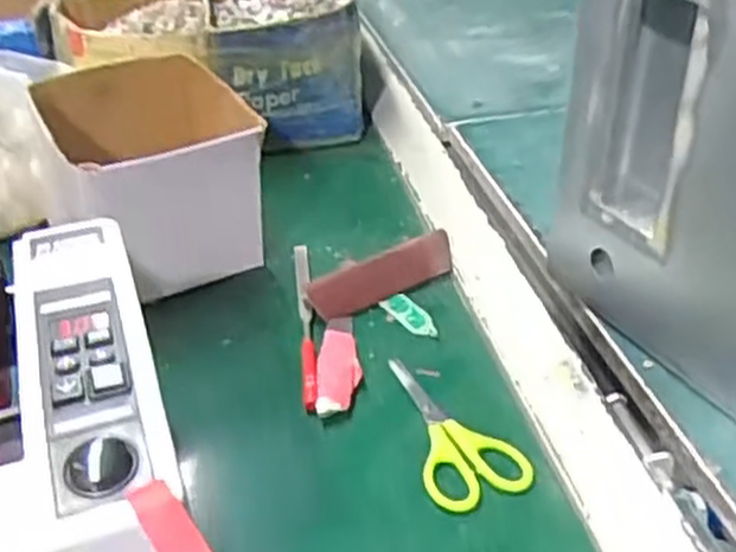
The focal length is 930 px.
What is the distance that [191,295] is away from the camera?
669mm

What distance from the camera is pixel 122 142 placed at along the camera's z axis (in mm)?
719

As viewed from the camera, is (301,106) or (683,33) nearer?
(683,33)

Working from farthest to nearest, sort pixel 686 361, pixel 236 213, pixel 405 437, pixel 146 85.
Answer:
pixel 236 213 > pixel 146 85 > pixel 686 361 > pixel 405 437

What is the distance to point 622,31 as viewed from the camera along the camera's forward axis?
1.838 feet

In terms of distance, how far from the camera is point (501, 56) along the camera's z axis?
1.06 metres

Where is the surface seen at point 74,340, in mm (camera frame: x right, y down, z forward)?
(-125, 27, 399)

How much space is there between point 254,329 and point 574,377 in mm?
214

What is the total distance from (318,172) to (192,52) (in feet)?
0.48

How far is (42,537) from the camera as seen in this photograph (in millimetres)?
324

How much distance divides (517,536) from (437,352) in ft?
0.51

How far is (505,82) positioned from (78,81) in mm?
476

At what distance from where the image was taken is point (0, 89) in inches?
25.71

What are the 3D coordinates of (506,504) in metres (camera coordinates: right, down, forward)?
(0.075, 0.123, 0.503)

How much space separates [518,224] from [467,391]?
21.6 cm

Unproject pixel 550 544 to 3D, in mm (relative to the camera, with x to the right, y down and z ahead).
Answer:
(95, 140, 486)

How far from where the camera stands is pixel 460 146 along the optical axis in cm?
88.5

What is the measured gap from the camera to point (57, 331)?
412 millimetres

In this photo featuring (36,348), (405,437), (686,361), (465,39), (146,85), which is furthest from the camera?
(465,39)

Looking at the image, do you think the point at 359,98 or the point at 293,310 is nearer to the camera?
the point at 293,310

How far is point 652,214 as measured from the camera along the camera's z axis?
59.5cm

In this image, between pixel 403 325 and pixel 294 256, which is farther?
pixel 294 256

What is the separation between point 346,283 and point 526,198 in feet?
0.66
